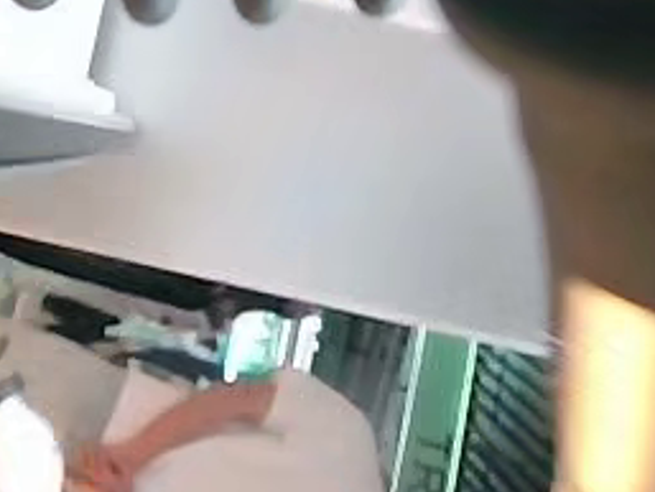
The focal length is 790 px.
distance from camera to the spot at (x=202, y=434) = 51.1 in
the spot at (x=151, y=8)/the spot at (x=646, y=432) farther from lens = The spot at (x=151, y=8)
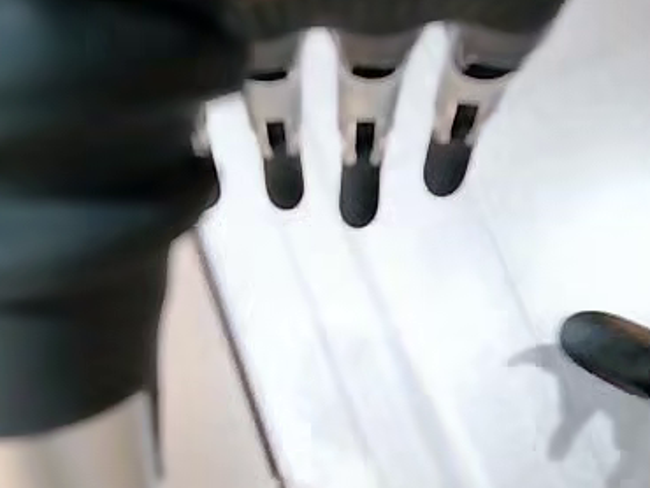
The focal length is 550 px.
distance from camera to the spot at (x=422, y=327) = 33.4 in
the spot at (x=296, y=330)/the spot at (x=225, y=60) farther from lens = The spot at (x=296, y=330)
